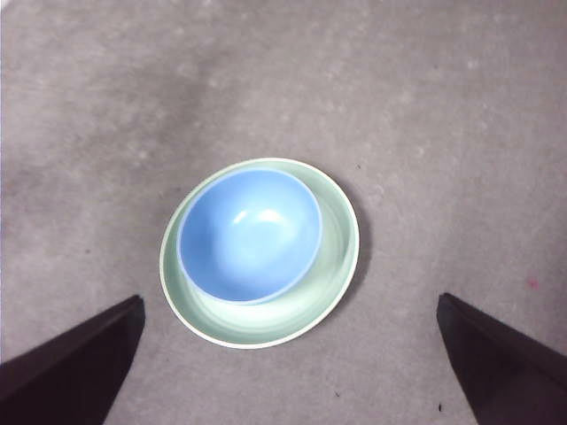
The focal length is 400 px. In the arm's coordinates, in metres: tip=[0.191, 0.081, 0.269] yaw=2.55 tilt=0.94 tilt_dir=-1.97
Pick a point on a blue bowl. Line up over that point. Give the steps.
Blue bowl: pixel (249, 236)
Where the gripper would land: (365, 401)
Offset right in the image: about -0.106 m
Offset up in the image: about 0.159 m
Image right, in the arm's axes = (cos(yaw), sin(yaw)) = (cos(2.55), sin(2.55)) = (-0.830, 0.558)
Image up, in the arm's axes = (-sin(yaw), cos(yaw)) = (-0.558, -0.830)
Move = offset right * image right + offset up * image up = -0.106 * (-0.830, 0.558) + 0.159 * (-0.558, -0.830) = (-0.001, -0.191) m
Goal = tip + move = (0.191, 0.081) + (-0.001, -0.191) = (0.190, -0.110) m
Length of the move = sqrt((-0.001)^2 + (-0.191)^2) = 0.191 m
Lined up before moving (within 0.02 m)? 0.191 >= 0.02, so no
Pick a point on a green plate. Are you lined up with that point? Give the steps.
Green plate: pixel (278, 320)
Where the gripper would land: (365, 401)
Offset right in the image: about -0.073 m
Offset up in the image: about 0.069 m
Image right, in the arm's axes = (cos(yaw), sin(yaw)) = (cos(2.55), sin(2.55)) = (-0.830, 0.558)
Image up, in the arm's axes = (-sin(yaw), cos(yaw)) = (-0.558, -0.830)
Move = offset right * image right + offset up * image up = -0.073 * (-0.830, 0.558) + 0.069 * (-0.558, -0.830) = (0.022, -0.098) m
Goal = tip + move = (0.191, 0.081) + (0.022, -0.098) = (0.213, -0.017) m
Length of the move = sqrt(0.022^2 + (-0.098)^2) = 0.100 m
Lined up (within 0.02 m)? 0.100 >= 0.02, so no
